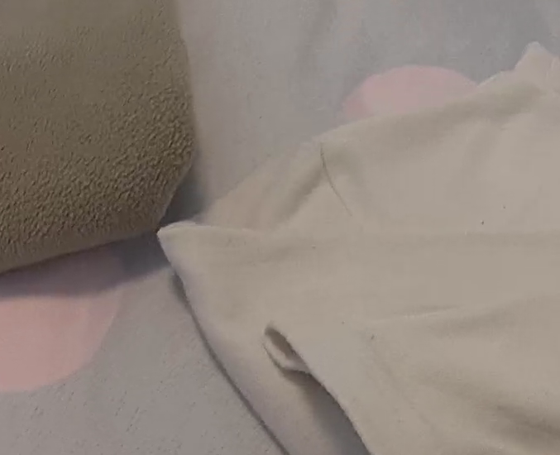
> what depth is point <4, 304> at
approximately 0.223 m
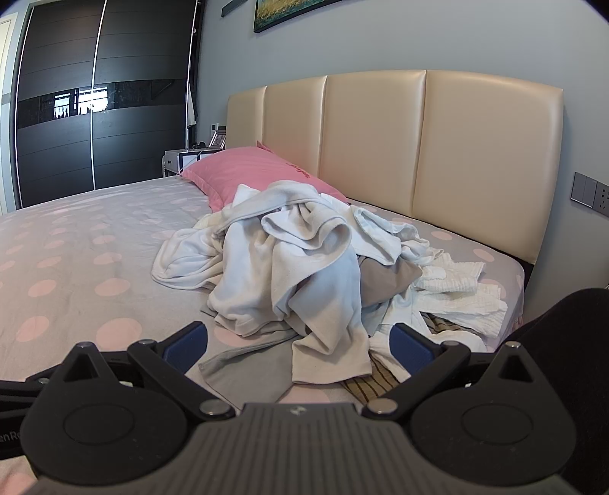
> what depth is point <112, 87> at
approximately 1.735 m
